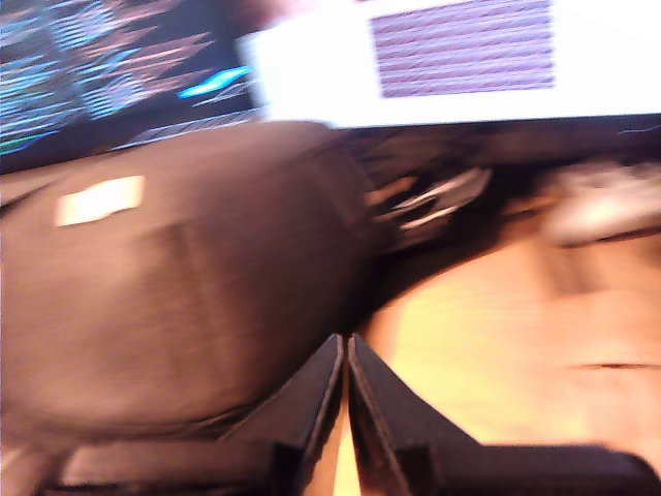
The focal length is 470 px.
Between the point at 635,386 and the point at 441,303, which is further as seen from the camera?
the point at 441,303

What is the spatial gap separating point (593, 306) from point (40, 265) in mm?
458

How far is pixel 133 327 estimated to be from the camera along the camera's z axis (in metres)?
0.33

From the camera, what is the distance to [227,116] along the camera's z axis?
732mm

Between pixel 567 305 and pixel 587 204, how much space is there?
0.14 metres

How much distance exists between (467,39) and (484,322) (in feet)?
1.04

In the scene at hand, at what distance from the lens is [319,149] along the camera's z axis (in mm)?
466

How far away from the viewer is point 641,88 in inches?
18.53

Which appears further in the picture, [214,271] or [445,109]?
[445,109]

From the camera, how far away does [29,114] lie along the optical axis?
0.72 meters

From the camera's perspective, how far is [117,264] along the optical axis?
335 millimetres

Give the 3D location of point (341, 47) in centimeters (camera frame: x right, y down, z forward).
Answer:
(0.5, -26.4, 60.8)

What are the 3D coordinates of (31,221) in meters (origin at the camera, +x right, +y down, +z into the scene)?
(-0.242, -0.023, 0.371)

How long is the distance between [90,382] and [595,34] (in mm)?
547

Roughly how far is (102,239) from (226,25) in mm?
455

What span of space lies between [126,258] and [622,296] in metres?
0.42

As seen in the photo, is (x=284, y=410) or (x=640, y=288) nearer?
(x=284, y=410)

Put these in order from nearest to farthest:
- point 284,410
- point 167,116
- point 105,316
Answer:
point 284,410
point 105,316
point 167,116

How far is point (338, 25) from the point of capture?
1.954 ft

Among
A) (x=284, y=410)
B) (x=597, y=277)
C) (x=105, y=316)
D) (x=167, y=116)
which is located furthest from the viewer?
(x=167, y=116)

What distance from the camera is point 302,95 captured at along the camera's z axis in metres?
0.68

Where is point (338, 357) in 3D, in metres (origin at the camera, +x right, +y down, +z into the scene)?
(0.000, 0.026, 0.114)

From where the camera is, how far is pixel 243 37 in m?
0.68
